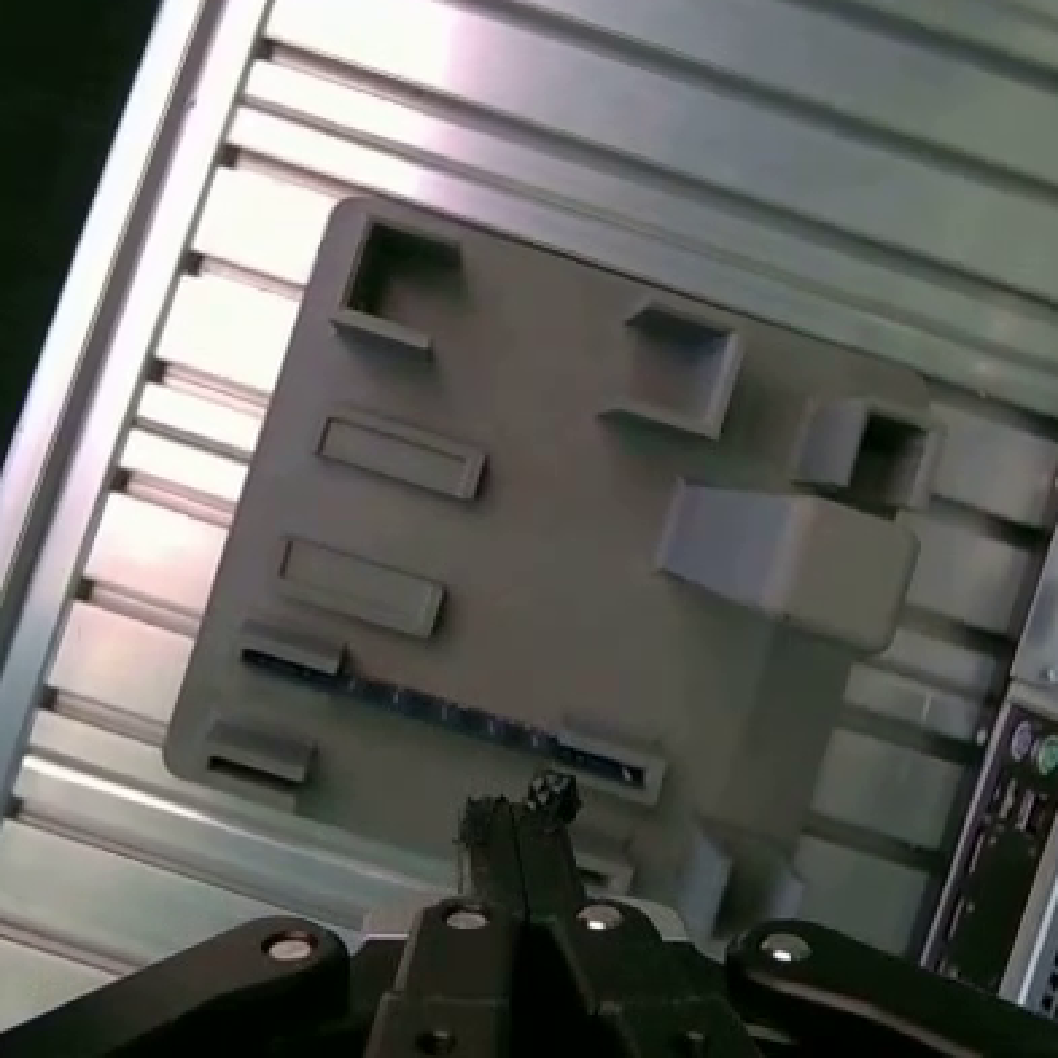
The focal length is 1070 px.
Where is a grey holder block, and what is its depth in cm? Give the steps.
Location: (819, 566)
Opposite edges: (767, 611), (807, 496)
Apparent size = sqrt((807 - 767)^2 + (611 - 496)^2) = 122 px
Physical size ≈ 2.6 cm
Depth = focal length * physical size / apparent size = 1070 * 2.6 / 122 = 22.8 cm
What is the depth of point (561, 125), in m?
0.376
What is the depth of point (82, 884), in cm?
36.6
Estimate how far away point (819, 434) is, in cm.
35.3
